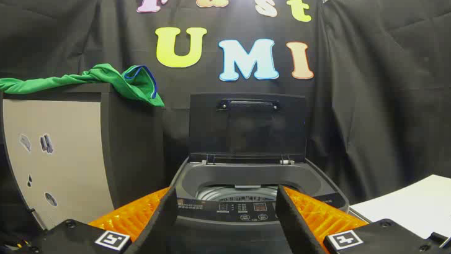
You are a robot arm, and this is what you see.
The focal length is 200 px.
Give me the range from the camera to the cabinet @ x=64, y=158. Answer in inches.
10.2 inches.
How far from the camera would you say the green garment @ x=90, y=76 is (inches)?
10.0 inches.
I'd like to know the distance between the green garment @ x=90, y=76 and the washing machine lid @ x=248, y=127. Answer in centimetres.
42.6 centimetres.
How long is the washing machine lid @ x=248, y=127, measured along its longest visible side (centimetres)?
33.9 centimetres.
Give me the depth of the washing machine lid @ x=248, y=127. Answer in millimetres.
568 millimetres.
